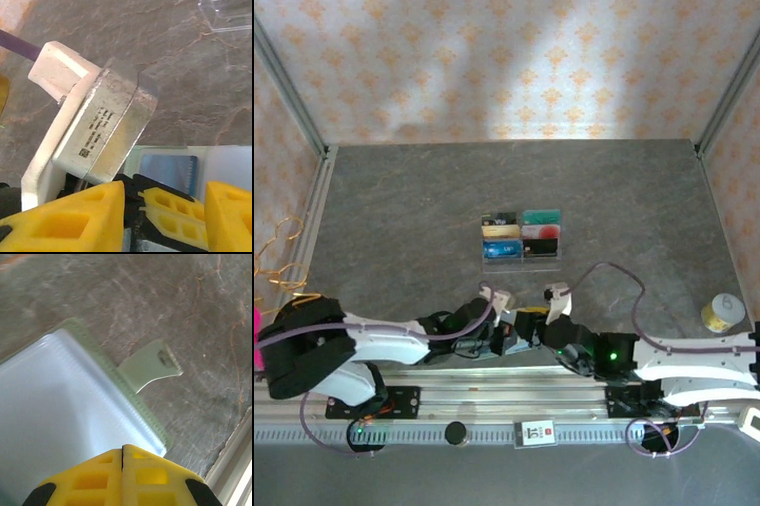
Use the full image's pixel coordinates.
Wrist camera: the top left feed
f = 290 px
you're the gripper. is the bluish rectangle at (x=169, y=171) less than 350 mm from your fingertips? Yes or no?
yes
